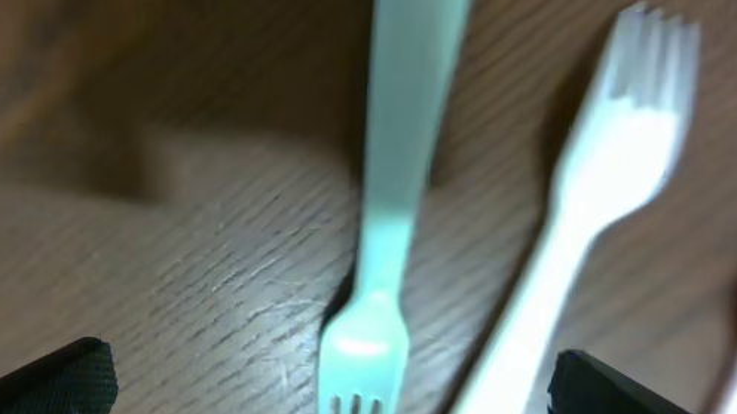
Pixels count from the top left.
Checking: how far is the spot at (664, 358) from my camera right now? In centimetres, please. Leave out the unit.
15.5

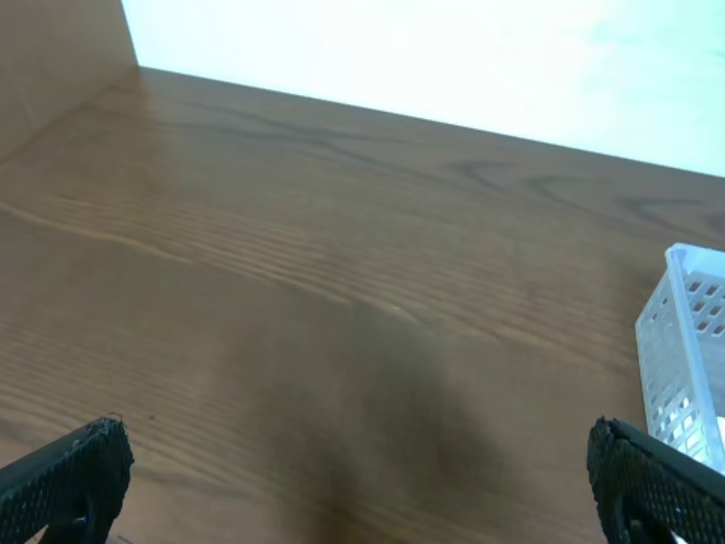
Checking: how far is the spot at (629, 112) from my camera right now? In centimetres, please. Leave out the unit.
58.4

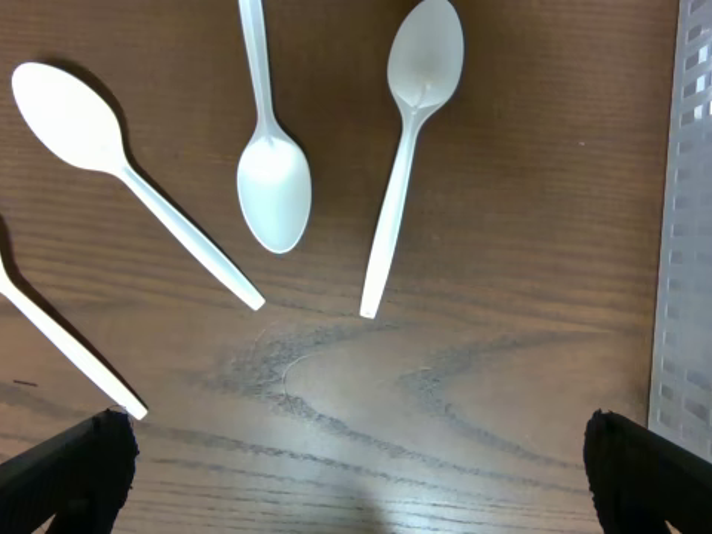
Checking: how far is the spot at (694, 152) from my camera right now? In centimetres, please. Leave out the unit.
22.4

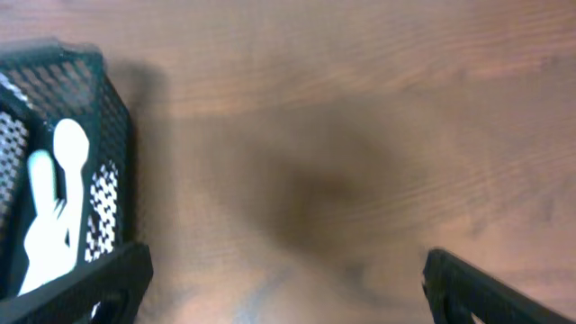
Checking: how far is the spot at (568, 170) from my camera right now? In centimetres, please. Leave out the unit.
29.7

